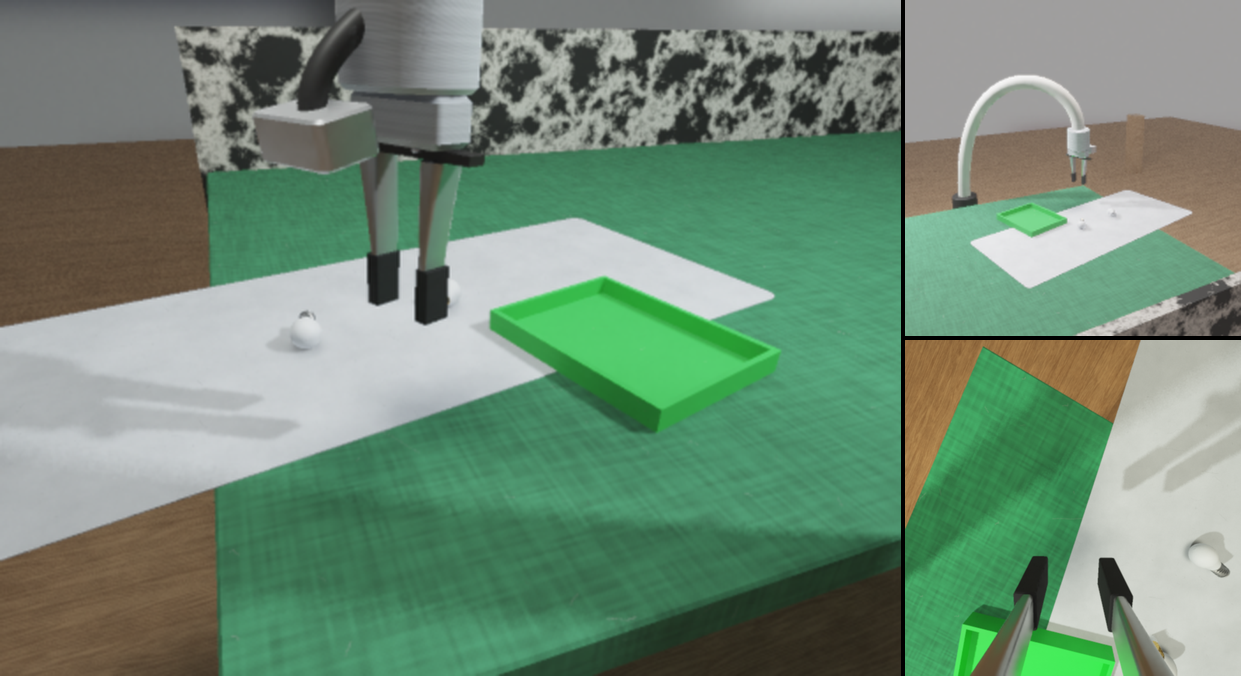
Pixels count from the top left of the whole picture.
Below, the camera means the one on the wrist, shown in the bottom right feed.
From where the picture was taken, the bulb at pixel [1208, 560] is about 16.0 centimeters away.
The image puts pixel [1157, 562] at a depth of 18.7 centimeters.
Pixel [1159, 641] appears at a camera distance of 20.0 centimeters.
